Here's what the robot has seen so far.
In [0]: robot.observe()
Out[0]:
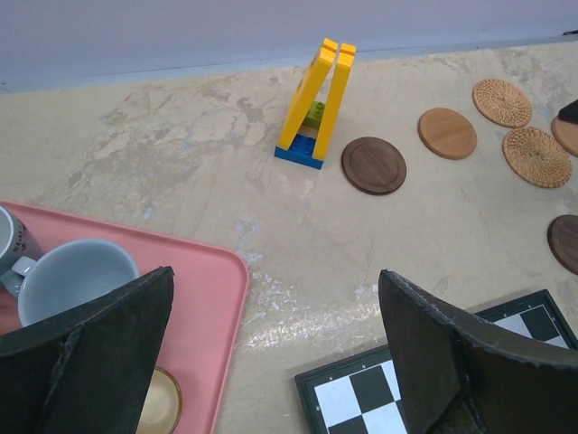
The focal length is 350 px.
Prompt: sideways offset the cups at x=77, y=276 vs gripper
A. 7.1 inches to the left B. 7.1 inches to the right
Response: A

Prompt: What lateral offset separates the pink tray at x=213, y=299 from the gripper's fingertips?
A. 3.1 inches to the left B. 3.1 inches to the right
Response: A

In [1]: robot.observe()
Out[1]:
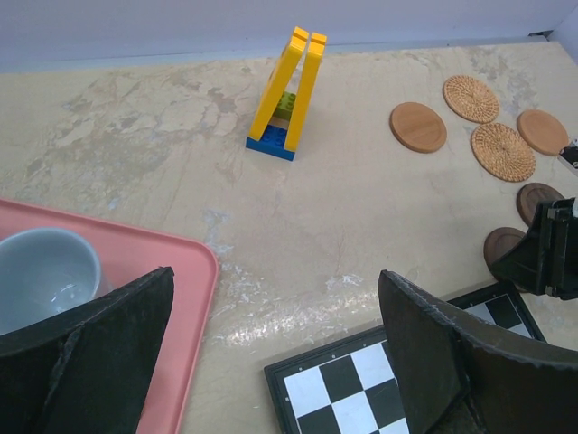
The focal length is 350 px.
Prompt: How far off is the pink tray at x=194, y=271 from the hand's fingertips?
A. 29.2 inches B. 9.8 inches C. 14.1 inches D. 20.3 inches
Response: B

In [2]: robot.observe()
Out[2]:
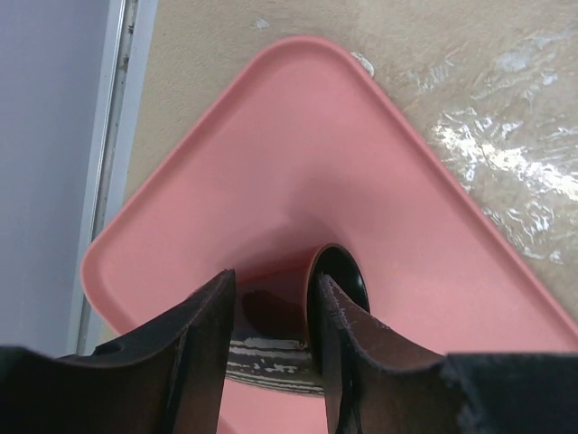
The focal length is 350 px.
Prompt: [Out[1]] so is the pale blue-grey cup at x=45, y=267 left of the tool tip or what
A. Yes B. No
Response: A

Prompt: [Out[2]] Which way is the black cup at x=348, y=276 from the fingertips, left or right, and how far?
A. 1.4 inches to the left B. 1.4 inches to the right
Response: B

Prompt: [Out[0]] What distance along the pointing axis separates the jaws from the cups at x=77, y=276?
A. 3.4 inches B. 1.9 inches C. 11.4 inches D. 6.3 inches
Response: A

